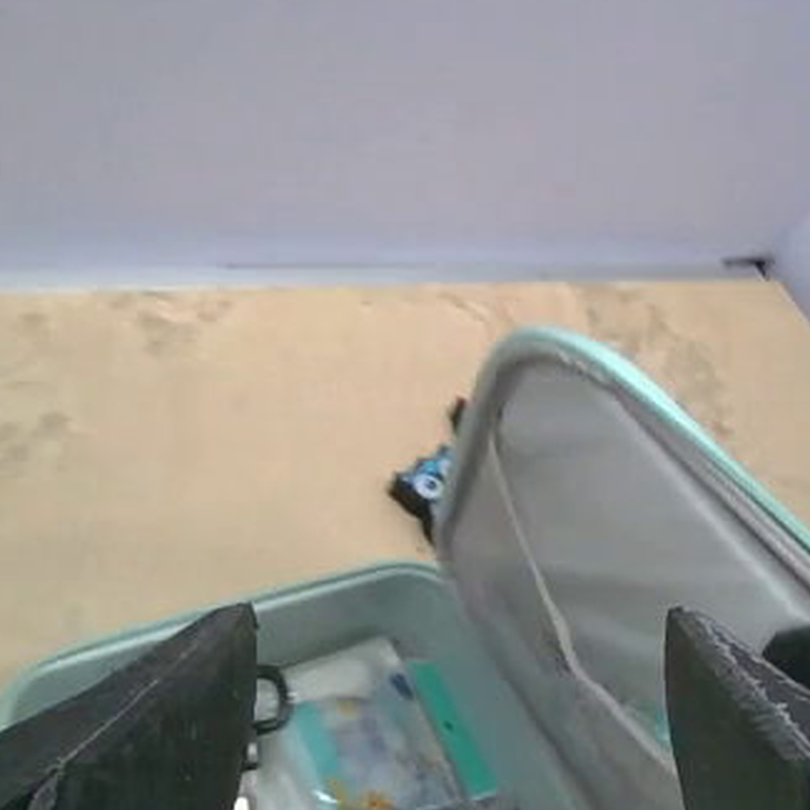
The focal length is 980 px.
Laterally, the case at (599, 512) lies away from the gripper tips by 3.7 cm right.
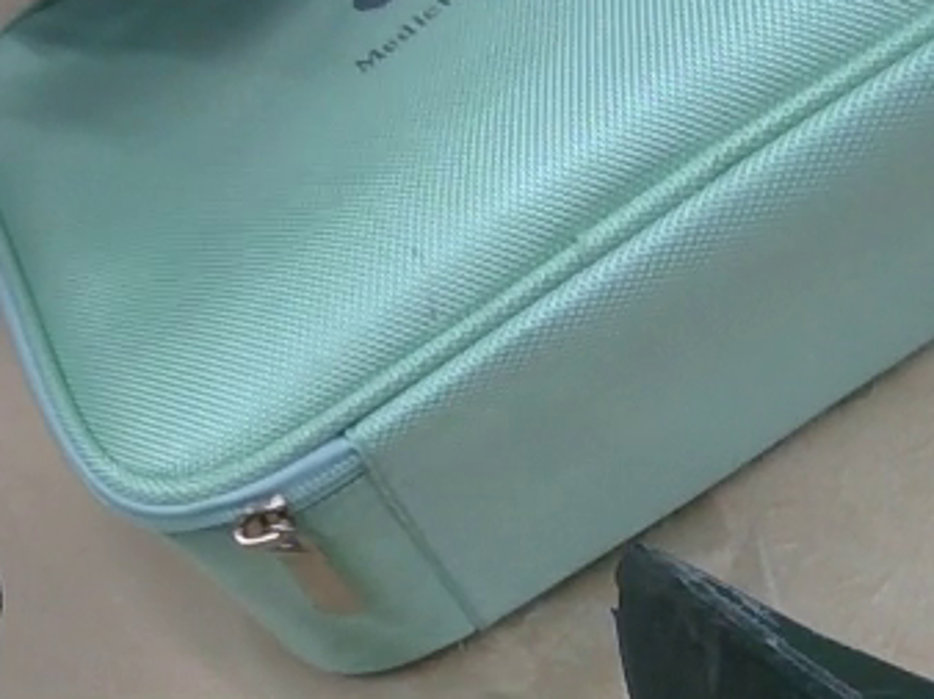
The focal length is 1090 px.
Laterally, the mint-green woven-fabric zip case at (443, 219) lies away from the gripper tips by 2.7 cm right.
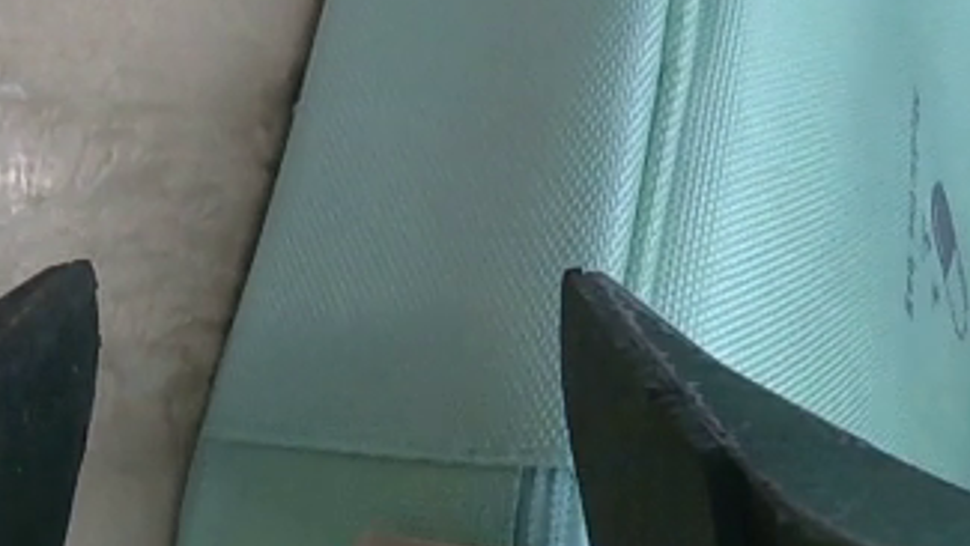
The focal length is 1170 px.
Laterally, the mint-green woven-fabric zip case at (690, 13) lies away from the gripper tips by 5.8 cm right.
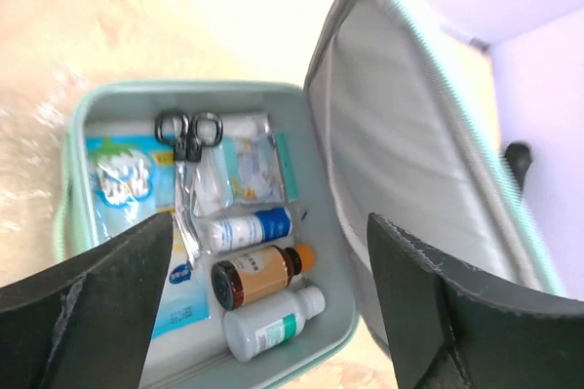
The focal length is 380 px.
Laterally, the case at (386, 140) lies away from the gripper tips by 6.2 cm right.
